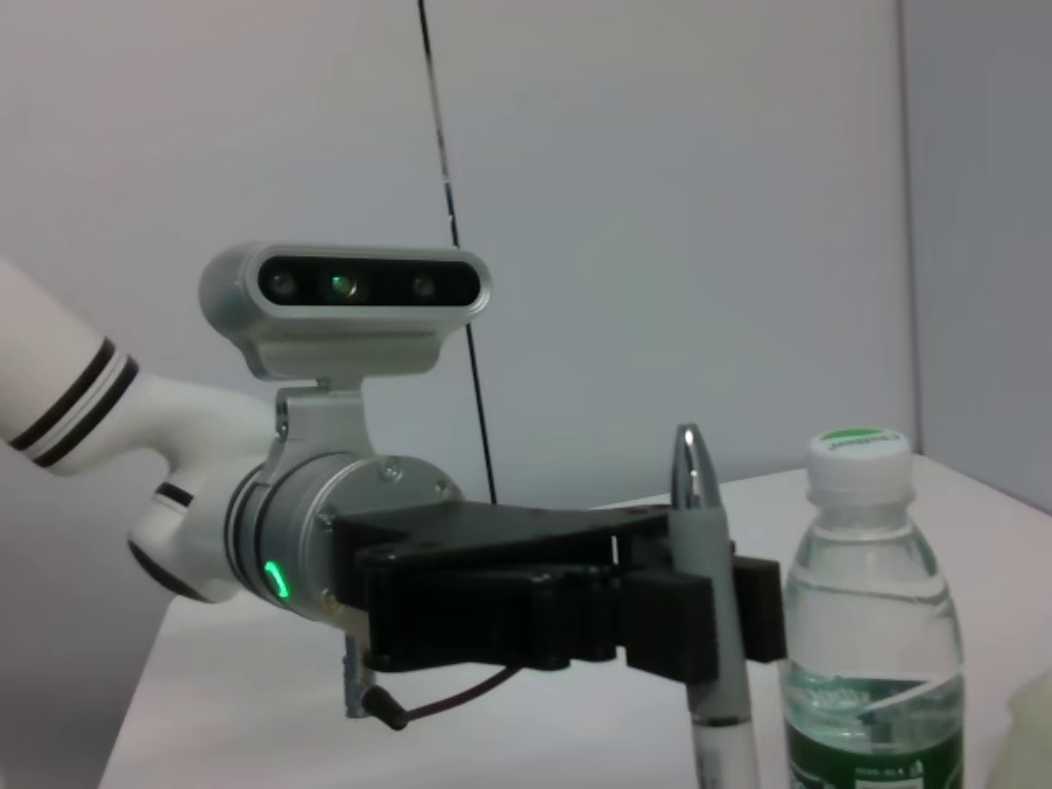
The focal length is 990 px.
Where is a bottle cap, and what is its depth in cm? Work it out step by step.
Position in the image: (860, 467)
Edge pixels: (861, 428), (861, 505)
Span in the image = 505 - 428 = 77 px
True span ≈ 2.6 cm
Depth = focal length × true span / span in the image = 990 × 2.6 / 77 = 33.4 cm
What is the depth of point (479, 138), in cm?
74.1
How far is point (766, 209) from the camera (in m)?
0.77
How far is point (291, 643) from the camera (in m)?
0.62
